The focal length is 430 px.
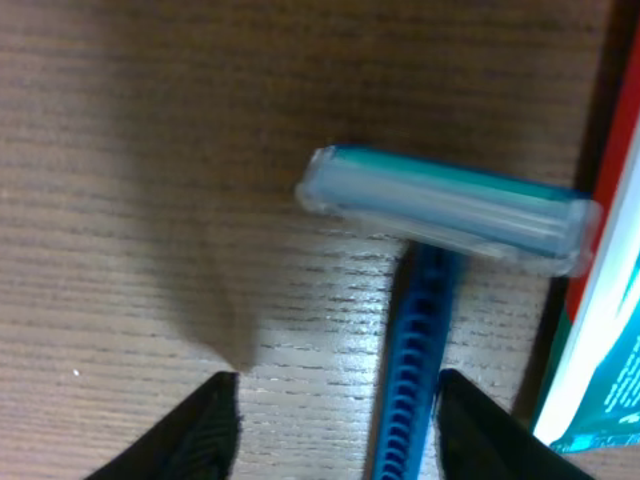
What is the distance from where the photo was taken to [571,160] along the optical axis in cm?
7.9

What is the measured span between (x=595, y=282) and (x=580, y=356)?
0.059 feet

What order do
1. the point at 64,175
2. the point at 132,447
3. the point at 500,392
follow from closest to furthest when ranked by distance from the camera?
the point at 132,447 → the point at 64,175 → the point at 500,392

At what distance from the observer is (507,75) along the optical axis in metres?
0.073

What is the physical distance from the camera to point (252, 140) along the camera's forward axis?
8.0 centimetres

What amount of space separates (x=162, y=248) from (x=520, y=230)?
0.069 m

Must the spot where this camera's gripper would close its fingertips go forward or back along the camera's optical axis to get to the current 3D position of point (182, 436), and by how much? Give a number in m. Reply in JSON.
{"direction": "back", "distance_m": 0.031}

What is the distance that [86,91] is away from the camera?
7.7cm

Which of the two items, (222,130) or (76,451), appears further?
(76,451)

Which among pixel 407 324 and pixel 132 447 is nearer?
pixel 132 447

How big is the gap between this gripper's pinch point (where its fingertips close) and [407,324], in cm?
2.4

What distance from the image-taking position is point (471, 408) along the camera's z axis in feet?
0.238

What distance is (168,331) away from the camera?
0.101m

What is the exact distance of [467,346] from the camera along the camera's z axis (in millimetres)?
99

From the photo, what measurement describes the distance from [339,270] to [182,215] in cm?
3.4

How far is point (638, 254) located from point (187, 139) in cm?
8.0

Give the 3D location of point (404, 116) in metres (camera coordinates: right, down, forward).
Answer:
(0.015, -0.022, 0.077)

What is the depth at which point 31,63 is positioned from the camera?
7.5 centimetres

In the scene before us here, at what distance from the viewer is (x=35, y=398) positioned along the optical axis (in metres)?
0.112

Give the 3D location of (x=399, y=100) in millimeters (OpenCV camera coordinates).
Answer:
(14, -24, 76)

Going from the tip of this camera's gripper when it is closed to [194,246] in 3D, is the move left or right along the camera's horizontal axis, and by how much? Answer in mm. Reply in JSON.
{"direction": "left", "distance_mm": 27}

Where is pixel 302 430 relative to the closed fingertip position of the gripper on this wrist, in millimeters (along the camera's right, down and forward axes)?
(-5, 16, 18)

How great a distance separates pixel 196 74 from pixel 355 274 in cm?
4.9

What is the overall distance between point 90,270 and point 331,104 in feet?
0.205

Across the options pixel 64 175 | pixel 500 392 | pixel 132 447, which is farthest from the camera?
pixel 500 392

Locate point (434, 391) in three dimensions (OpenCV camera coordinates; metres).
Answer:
(0.026, 0.034, 0.098)
